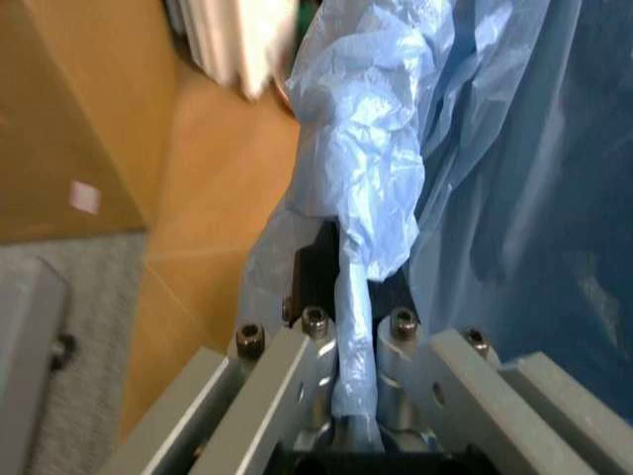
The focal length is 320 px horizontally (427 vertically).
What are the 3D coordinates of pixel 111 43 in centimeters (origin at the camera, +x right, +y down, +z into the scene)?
(-28.9, -20.7, 45.3)

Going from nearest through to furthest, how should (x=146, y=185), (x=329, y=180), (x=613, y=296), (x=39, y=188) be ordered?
(x=329, y=180) < (x=613, y=296) < (x=39, y=188) < (x=146, y=185)

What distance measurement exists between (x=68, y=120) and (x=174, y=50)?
0.35 m

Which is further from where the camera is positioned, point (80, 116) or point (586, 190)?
point (80, 116)

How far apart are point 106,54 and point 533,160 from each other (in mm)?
513

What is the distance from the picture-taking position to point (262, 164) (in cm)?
62.4

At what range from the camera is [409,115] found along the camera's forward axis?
12.1cm

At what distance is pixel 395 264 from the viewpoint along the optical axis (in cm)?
11.3

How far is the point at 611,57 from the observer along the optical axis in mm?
158

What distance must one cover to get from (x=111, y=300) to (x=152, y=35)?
36.2 centimetres

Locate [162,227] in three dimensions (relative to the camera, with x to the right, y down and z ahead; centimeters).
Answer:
(-26.5, -1.4, 55.8)

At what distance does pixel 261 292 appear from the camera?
0.14m

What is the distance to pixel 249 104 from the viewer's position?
2.276 ft

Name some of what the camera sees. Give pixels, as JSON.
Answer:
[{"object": "light-blue liner", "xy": [360, 228]}]

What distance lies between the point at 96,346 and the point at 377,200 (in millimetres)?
514

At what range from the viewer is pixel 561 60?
166 mm

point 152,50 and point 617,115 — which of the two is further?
point 152,50

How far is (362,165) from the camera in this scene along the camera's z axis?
110mm
